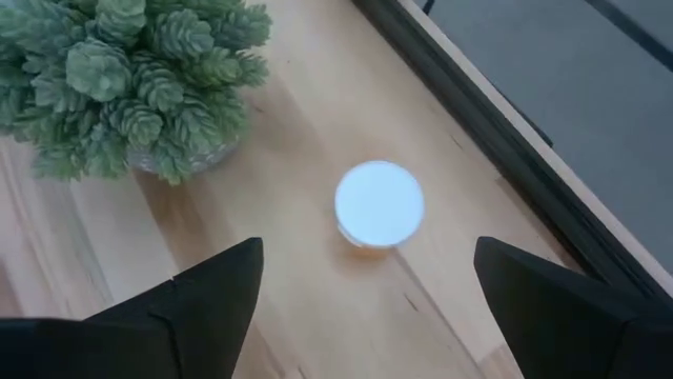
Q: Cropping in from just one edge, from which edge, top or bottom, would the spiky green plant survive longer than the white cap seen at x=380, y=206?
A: bottom
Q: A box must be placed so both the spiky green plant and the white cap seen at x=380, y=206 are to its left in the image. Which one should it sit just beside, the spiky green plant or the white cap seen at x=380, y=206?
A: the white cap
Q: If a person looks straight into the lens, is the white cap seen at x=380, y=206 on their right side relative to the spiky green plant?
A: no
